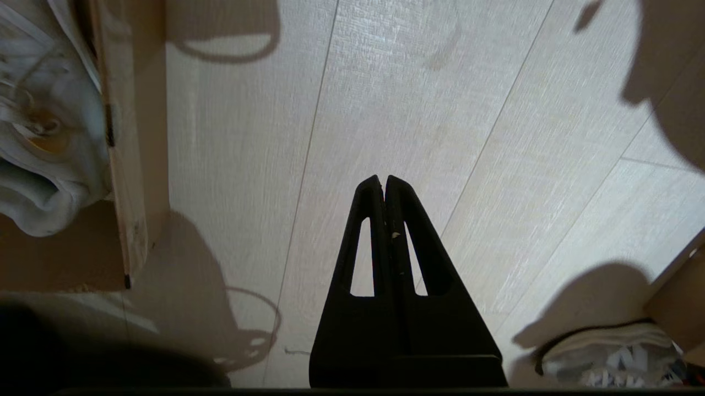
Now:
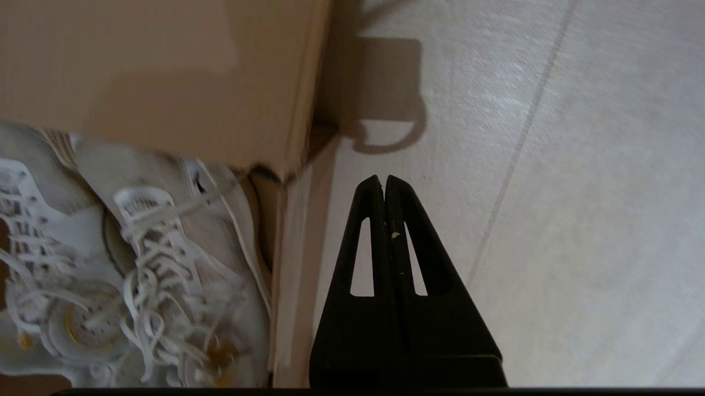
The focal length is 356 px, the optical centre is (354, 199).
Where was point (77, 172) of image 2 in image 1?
out of view
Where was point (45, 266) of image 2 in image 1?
out of view
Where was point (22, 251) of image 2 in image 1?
out of view
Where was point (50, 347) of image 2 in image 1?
out of view
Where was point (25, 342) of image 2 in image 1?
out of view
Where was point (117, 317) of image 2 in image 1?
out of view
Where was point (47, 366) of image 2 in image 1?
out of view
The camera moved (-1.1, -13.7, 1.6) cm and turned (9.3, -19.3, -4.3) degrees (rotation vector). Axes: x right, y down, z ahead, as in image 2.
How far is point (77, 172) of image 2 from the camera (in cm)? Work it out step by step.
Same point in image 1: out of view, so can't triangulate
Estimated depth ≈ 28.2 cm
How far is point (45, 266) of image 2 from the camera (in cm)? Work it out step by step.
Same point in image 1: out of view, so can't triangulate
Estimated depth ≈ 27.1 cm
